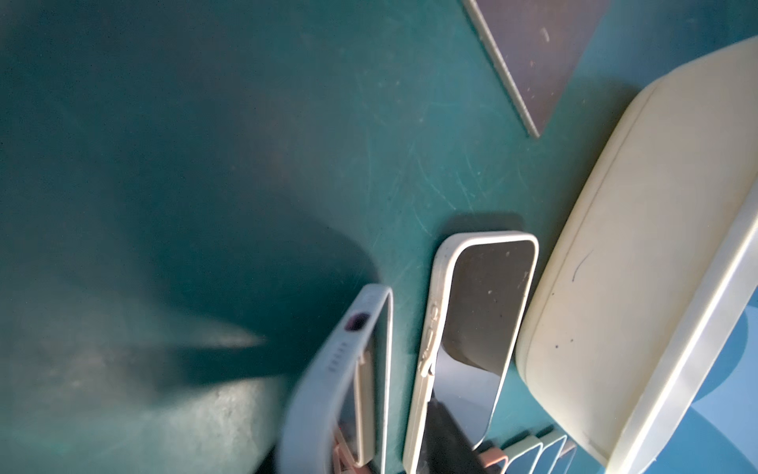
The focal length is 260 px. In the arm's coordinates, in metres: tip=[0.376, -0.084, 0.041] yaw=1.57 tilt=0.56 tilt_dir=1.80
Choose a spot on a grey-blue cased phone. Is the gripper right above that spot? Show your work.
Grey-blue cased phone: at (340, 390)
Spot straight below the gripper: (341, 359)
Offset right in the image ≈ -0.018 m
Offset up in the image ≈ 0.028 m, ignoring height (the point only appears below the landing spot because of the viewpoint)
Image right, in the arm's axes = (cos(yaw), sin(yaw)) = (cos(1.57), sin(1.57)) = (0.001, 1.000)
Image up, in the arm's axes = (-sin(yaw), cos(yaw)) = (-1.000, 0.001)
Move = offset right × image right + offset up × image up = -0.018 × (0.001, 1.000) + 0.028 × (-1.000, 0.001) = (-0.028, -0.018) m
Target = tip + move = (0.376, -0.084) + (-0.028, -0.018) = (0.348, -0.102) m
Distance to move = √((-0.028)² + (-0.018)²) = 0.033 m
Lined up (within 0.02 m)? 0.033 ≥ 0.02, so no
